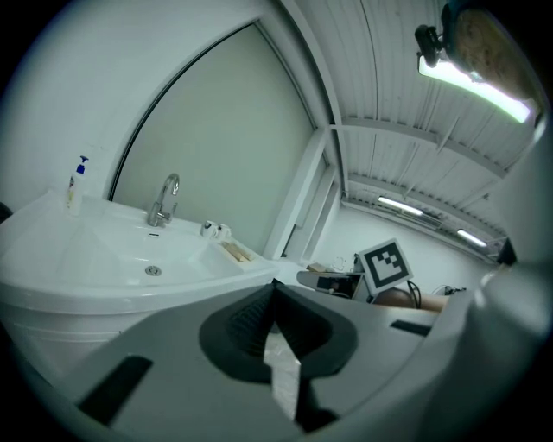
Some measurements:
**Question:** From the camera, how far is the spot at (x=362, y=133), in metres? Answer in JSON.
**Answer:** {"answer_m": 1.71}

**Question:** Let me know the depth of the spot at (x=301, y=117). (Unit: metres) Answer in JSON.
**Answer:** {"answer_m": 1.38}

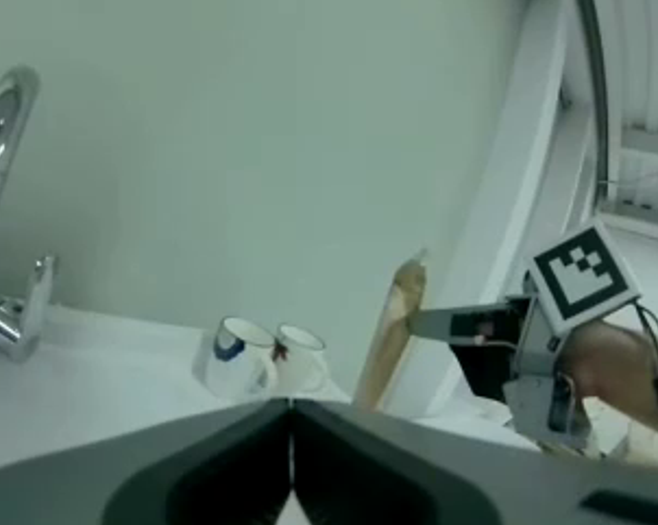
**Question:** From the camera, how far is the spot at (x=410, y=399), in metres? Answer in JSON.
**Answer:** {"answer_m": 1.27}

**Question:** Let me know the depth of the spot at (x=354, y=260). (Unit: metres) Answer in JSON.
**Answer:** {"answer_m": 0.85}

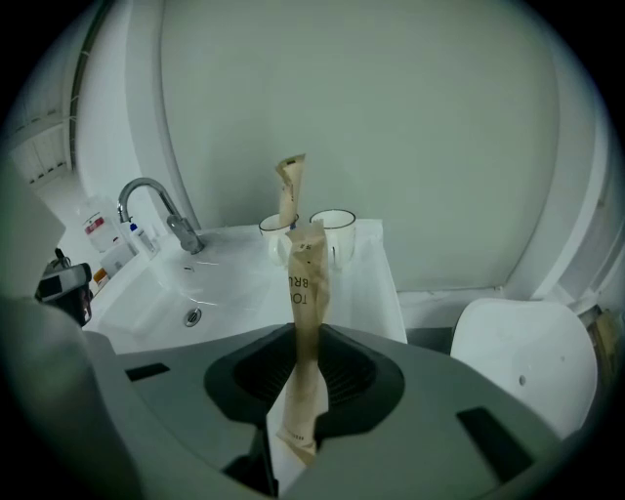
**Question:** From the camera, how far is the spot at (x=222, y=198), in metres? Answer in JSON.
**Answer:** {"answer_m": 0.50}

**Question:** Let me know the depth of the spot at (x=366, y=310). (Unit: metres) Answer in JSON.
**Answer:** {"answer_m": 0.19}

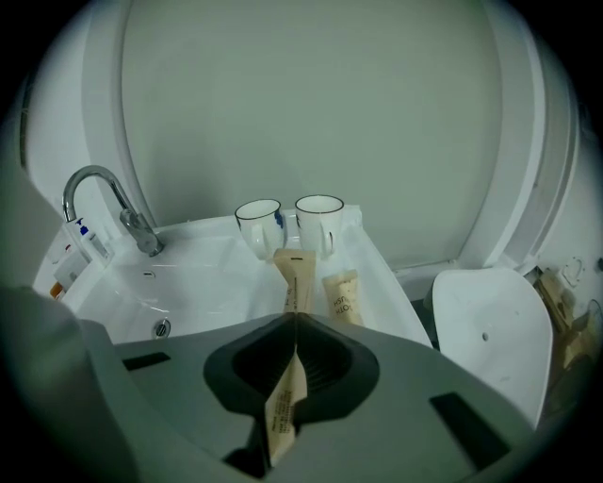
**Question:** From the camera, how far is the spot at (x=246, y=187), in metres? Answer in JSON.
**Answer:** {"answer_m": 0.39}

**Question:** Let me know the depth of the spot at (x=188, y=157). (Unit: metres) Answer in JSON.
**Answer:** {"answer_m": 0.32}

